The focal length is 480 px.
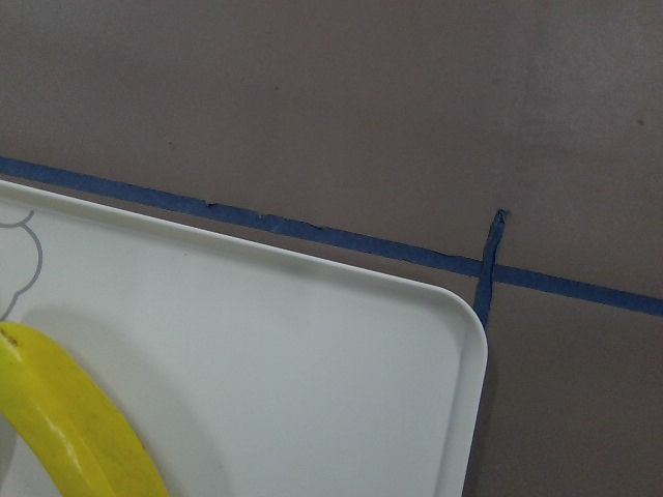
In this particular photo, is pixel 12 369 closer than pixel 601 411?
Yes

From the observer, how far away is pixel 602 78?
29.5 cm

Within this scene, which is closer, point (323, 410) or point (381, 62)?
point (323, 410)

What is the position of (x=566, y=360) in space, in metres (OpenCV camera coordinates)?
(0.131, 0.062, 0.270)

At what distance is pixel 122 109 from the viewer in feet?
0.93

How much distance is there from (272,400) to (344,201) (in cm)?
11.8

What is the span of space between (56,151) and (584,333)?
0.32 metres

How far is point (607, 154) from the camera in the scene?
28.8 cm

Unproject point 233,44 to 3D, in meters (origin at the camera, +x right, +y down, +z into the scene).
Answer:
(-0.060, -0.126, 0.292)

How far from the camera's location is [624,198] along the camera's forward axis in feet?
0.93

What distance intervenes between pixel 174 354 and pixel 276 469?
0.08m

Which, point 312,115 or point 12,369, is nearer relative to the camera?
point 12,369

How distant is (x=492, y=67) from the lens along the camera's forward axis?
294mm

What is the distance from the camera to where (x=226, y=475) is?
10.04 inches

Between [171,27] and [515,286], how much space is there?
25.6cm

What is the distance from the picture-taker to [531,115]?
29.1cm

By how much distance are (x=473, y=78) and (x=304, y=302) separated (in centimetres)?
17.0

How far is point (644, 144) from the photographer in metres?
0.29

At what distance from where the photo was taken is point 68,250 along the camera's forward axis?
0.27 metres

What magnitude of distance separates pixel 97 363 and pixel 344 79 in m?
0.21

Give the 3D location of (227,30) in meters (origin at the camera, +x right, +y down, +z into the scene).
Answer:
(-0.064, -0.135, 0.293)
